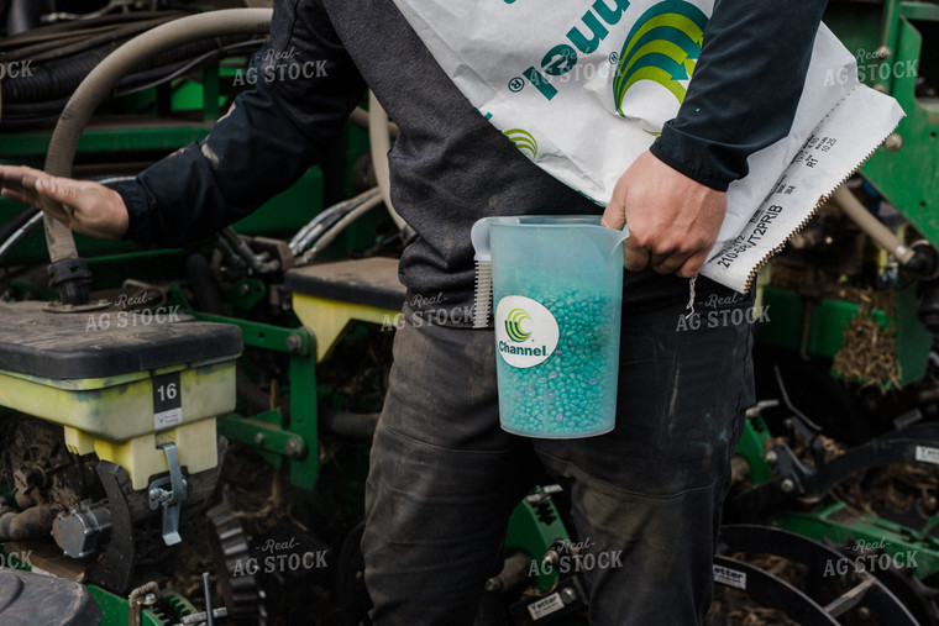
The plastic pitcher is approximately 0.4 feet in width.
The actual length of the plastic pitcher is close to 0.7 feet.
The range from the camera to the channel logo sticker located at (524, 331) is 5.0 feet.
